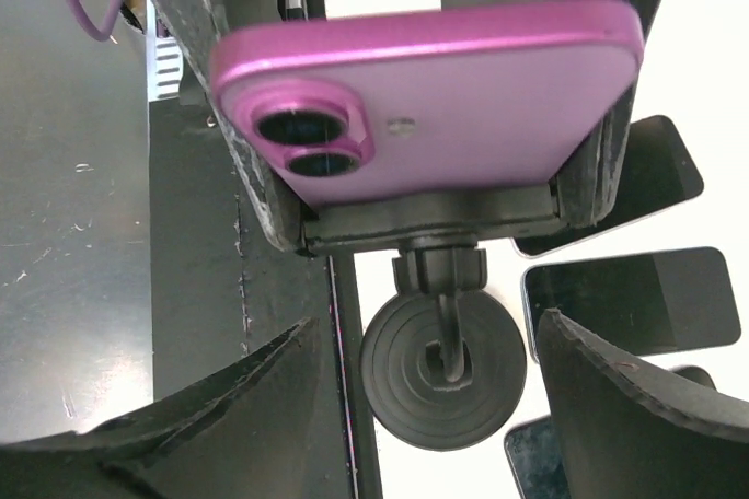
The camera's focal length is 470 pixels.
toward the black phone at (650, 300), the camera-relative depth direction for the purple phone at (390, 106): farther
Looking at the black phone at (650, 300), you'd find the gripper off to the left in this shot.
The way the purple phone at (390, 106) must go, vertically in the frame, to land at the black phone at (650, 300) is down.
If the purple phone at (390, 106) were picked up and set down at the black phone at (650, 300), it would have traveled across the image to the right.
